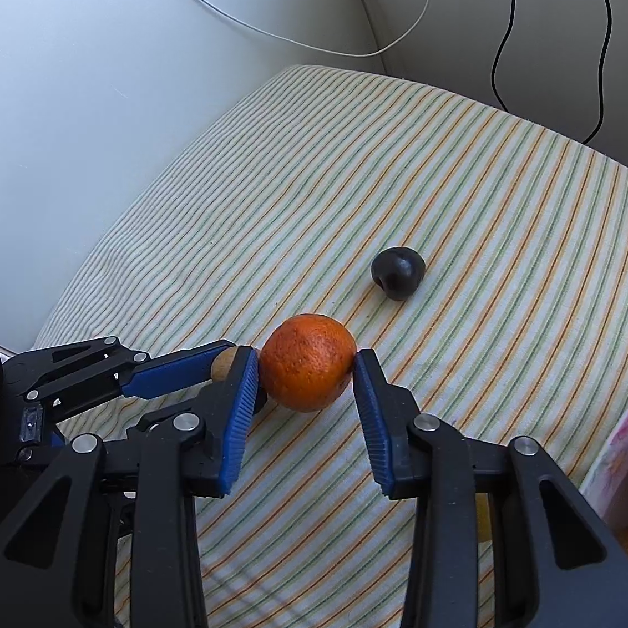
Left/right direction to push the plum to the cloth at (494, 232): right.
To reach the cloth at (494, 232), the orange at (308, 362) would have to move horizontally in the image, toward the right.
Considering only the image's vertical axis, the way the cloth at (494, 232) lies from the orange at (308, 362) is up.
